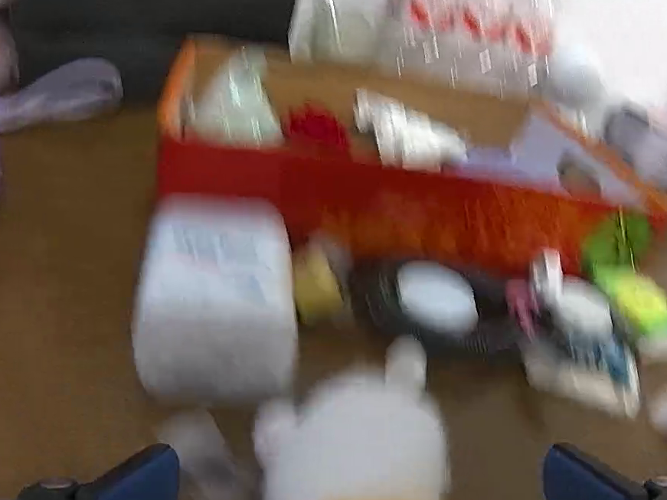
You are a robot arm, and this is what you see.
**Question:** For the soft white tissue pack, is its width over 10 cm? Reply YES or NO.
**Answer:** NO

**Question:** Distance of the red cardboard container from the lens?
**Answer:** Roughly 29.3 cm.

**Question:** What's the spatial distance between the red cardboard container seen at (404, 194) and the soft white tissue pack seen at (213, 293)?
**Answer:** Around 12.6 cm.

